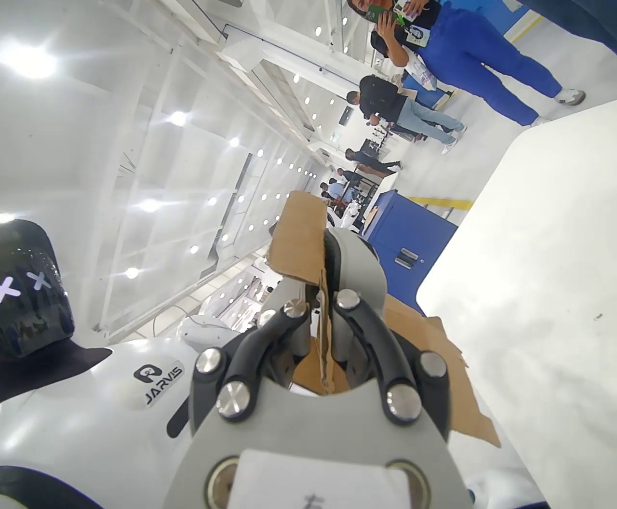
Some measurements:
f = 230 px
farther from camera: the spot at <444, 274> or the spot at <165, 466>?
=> the spot at <444, 274>
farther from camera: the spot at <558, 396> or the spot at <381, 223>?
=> the spot at <381, 223>
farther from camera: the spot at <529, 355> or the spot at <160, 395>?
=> the spot at <529, 355>
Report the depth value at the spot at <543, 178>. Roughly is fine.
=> 49 cm
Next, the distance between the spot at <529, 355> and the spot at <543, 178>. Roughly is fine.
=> 40 cm
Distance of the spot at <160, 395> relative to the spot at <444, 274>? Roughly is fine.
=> 70 cm
